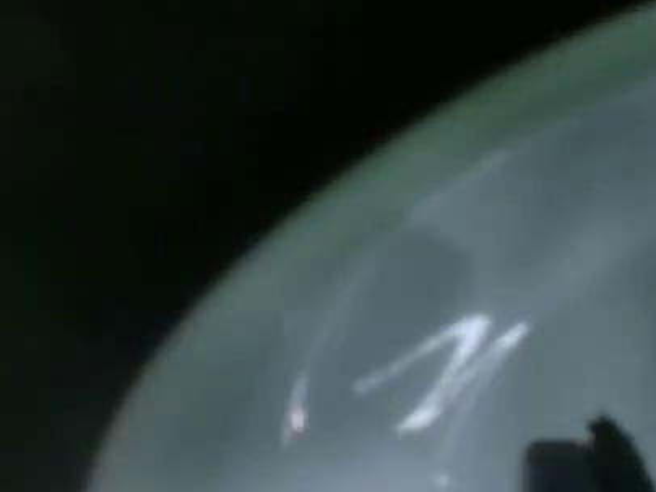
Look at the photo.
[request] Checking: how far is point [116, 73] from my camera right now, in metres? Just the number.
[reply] 0.139
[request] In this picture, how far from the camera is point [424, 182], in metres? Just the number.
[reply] 0.138
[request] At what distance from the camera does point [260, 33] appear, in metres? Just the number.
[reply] 0.137
